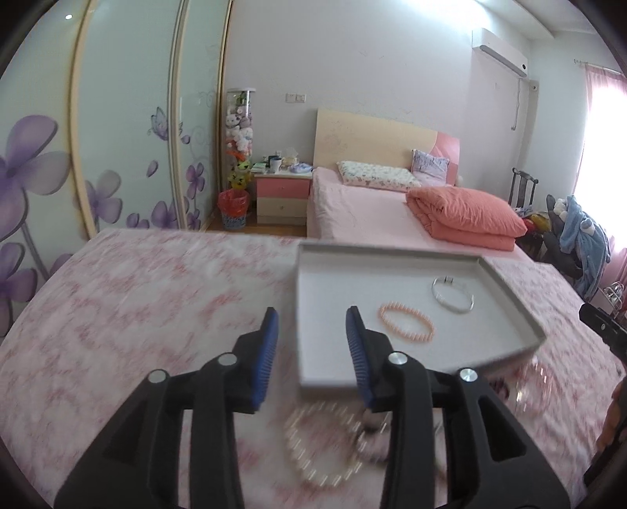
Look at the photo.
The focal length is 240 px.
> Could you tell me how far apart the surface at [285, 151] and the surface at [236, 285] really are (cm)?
About 200.7 centimetres
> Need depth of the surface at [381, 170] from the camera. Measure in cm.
About 185.6 centimetres
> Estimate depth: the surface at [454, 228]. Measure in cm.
About 109.1 centimetres
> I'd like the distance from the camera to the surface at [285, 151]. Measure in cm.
About 203.5 centimetres
